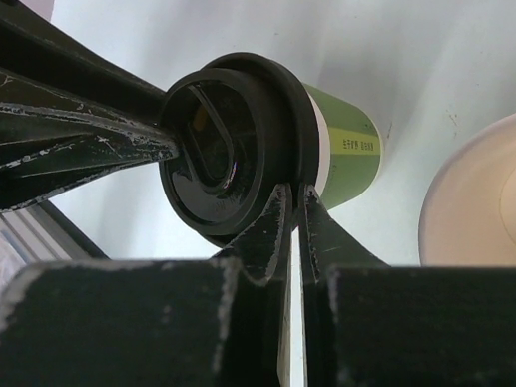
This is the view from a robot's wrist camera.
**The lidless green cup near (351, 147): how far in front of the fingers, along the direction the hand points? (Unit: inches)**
~1.7 inches.

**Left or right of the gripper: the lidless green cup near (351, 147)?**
Right.

